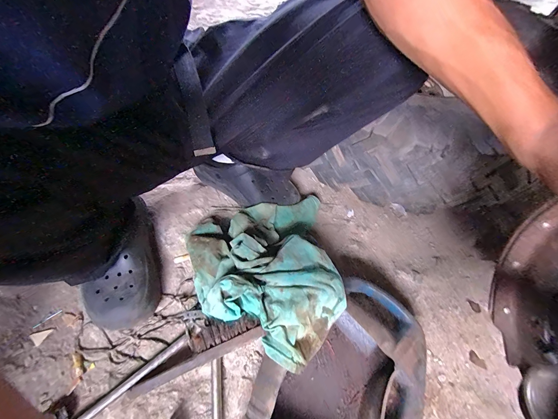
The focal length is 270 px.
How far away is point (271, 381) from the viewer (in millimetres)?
392

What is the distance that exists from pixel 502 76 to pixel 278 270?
0.35 meters

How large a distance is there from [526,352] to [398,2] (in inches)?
12.77

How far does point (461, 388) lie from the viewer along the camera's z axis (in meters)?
0.46

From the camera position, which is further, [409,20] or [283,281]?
[283,281]

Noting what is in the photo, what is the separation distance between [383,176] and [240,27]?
346mm

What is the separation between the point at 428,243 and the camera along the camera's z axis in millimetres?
608

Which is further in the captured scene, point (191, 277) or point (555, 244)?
point (191, 277)

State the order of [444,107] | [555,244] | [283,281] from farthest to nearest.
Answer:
[444,107], [283,281], [555,244]

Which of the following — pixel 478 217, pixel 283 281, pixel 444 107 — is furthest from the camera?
pixel 478 217

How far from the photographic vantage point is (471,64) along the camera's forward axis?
210 millimetres

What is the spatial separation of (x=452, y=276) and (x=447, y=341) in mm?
130

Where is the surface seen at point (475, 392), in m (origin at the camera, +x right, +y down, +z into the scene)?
(0.322, 0.300, 0.455)

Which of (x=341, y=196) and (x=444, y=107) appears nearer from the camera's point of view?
(x=444, y=107)

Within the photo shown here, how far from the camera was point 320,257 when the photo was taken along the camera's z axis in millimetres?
463

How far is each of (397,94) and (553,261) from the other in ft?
0.74

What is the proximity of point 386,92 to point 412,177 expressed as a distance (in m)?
0.21

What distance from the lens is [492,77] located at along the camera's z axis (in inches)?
7.90

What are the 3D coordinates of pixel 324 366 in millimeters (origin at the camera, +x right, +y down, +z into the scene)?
(77, 265, 467)

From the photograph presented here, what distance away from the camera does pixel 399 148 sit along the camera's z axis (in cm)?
47.3

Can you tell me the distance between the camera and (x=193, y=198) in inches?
24.14

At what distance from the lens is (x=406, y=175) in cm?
49.8

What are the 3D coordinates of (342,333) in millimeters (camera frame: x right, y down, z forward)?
(113, 222, 494)
